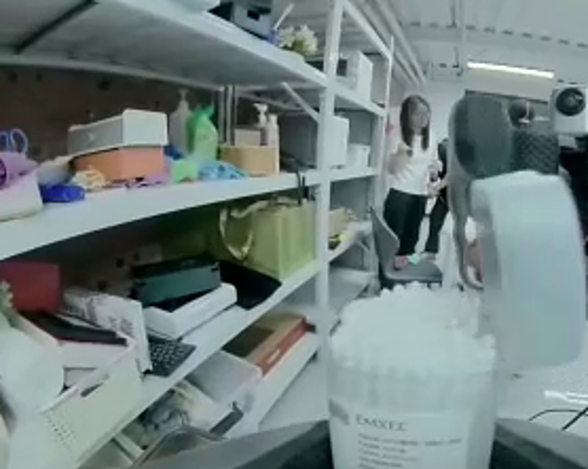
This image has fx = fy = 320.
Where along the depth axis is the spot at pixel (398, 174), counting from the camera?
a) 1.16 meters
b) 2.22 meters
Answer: b)
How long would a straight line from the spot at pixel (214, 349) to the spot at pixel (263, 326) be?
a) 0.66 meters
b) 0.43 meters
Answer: a)
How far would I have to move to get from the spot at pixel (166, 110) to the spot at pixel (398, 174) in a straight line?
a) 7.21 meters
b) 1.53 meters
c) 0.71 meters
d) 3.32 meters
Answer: b)
